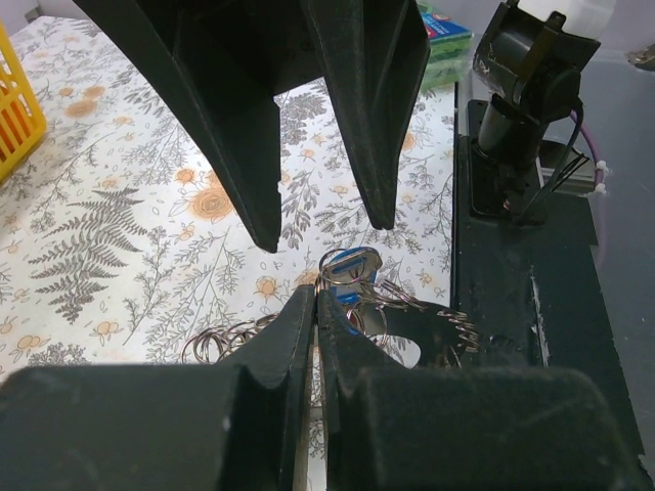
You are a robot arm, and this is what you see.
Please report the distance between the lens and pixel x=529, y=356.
About 301 mm

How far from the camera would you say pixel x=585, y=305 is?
About 326 mm

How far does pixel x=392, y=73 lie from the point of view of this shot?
About 149 mm

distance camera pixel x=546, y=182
About 408 mm

